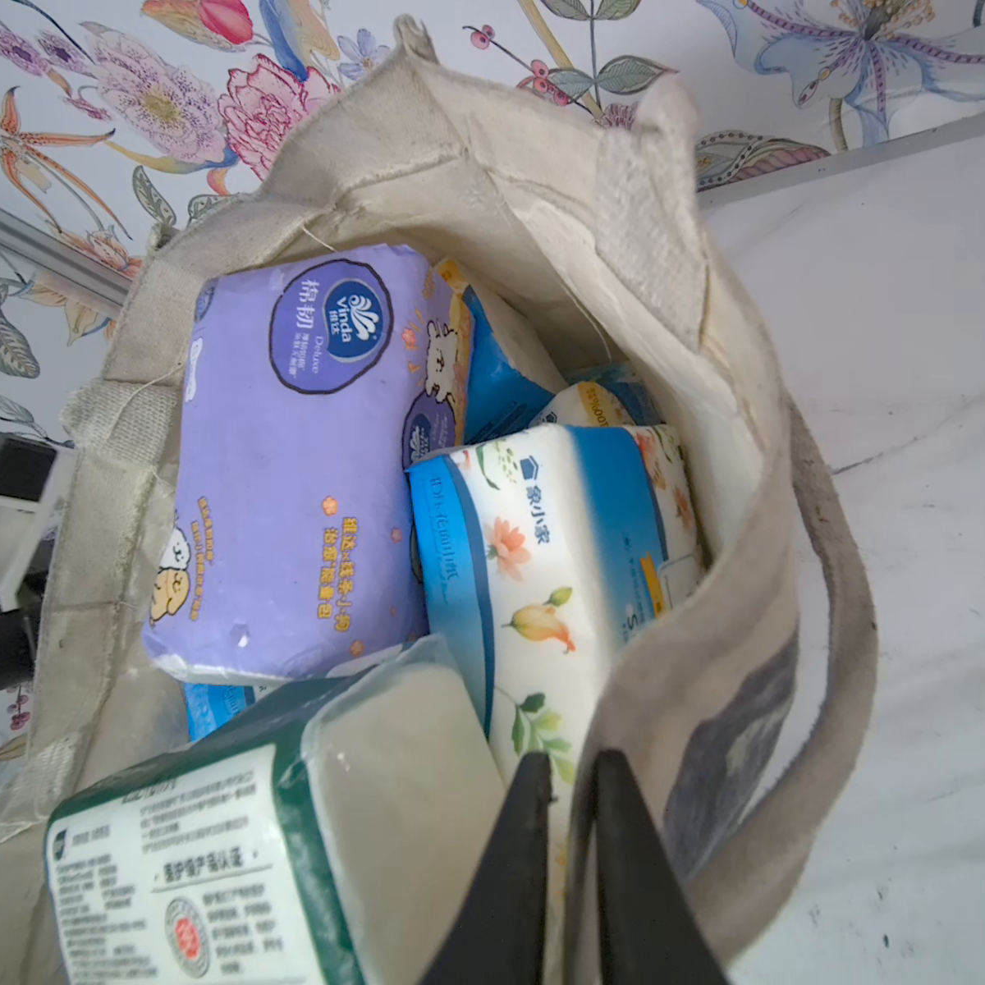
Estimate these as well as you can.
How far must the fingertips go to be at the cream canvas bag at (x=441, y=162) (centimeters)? ~16.6 centimeters
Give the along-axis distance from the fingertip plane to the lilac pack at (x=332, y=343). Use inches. ~4.6 inches
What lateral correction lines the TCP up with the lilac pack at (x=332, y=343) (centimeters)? Left by 7.9 centimeters
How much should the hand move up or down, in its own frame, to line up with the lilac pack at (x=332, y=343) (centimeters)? Up by 4.2 centimeters
